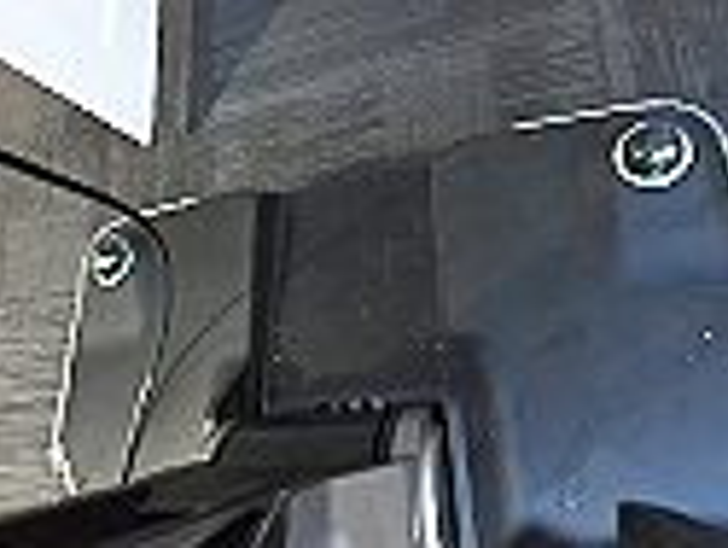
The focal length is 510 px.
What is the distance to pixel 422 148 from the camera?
0.713 metres

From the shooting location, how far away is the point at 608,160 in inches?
16.34

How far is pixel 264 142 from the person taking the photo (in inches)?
31.91

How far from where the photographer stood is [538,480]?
14.24 inches

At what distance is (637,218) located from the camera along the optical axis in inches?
15.52

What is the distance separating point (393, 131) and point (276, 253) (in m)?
0.303

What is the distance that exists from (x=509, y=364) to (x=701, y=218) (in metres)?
0.180

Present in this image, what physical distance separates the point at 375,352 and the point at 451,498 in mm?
147

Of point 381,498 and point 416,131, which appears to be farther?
point 416,131

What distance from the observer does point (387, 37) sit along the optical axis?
2.494ft

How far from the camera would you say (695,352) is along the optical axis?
350 millimetres

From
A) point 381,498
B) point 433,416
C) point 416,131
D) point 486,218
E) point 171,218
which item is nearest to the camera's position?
point 381,498

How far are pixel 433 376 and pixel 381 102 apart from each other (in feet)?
1.522

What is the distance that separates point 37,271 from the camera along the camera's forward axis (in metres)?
0.925

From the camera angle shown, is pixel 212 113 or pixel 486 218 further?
pixel 212 113

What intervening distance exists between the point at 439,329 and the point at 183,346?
253mm

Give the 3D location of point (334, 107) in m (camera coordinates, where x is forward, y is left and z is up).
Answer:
(0.773, 0.044, 0.252)

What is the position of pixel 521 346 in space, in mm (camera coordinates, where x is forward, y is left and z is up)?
(398, -124, -57)

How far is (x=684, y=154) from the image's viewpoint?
15.47 inches

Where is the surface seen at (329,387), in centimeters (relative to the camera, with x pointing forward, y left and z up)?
(46.0, 3.1, -10.3)

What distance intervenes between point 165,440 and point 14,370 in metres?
0.605

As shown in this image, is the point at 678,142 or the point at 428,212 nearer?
the point at 678,142

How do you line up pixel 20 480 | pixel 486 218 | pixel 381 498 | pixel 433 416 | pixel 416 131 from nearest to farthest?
1. pixel 381 498
2. pixel 433 416
3. pixel 486 218
4. pixel 416 131
5. pixel 20 480
